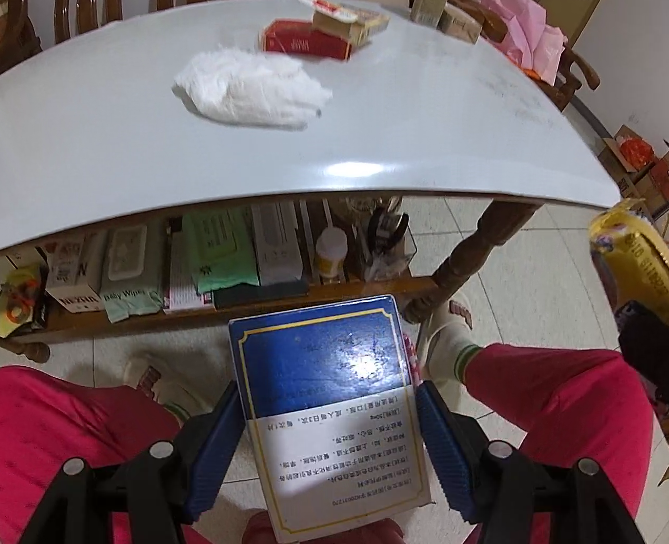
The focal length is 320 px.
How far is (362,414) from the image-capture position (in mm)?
101

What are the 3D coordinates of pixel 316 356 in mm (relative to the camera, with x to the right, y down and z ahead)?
(-6, 28, 104)

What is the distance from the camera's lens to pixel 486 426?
2.050ft

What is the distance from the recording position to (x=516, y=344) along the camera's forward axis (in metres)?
0.74

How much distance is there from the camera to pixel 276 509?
0.283 ft

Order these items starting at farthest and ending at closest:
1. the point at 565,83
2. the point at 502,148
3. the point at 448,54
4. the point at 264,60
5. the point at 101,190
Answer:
the point at 565,83 → the point at 448,54 → the point at 502,148 → the point at 264,60 → the point at 101,190

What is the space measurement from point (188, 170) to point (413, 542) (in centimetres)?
73.9

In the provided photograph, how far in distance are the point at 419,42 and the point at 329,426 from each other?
0.45m

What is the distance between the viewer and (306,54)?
0.869 feet

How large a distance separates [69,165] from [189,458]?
228 mm

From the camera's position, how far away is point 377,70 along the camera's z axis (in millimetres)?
267

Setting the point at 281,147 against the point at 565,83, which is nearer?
the point at 281,147

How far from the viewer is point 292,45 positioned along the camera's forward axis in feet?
0.83

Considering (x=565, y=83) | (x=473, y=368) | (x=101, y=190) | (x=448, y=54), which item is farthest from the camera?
(x=565, y=83)

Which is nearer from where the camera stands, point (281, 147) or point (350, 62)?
point (281, 147)

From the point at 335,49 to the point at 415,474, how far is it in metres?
0.33

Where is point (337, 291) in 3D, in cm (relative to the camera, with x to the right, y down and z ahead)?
(0.6, 3.2, 53.3)

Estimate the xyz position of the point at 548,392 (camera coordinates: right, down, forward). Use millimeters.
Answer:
(284, 150, 335)

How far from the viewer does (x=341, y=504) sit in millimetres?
90

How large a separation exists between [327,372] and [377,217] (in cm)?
41.4

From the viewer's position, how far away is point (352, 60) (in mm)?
271

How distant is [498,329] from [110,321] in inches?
33.60

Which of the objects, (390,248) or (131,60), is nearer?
(131,60)
